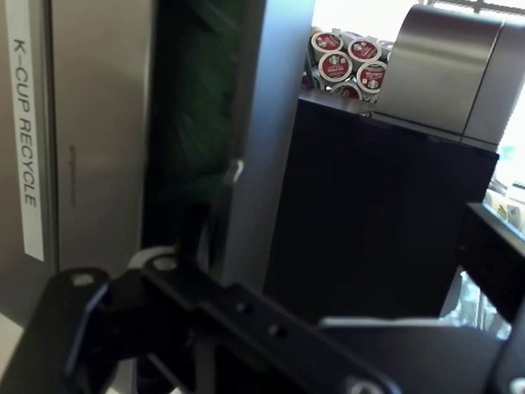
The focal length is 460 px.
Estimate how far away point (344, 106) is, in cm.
45.9
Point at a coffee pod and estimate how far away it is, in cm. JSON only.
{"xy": [334, 63], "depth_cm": 69.9}
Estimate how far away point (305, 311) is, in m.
0.483
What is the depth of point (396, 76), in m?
0.467
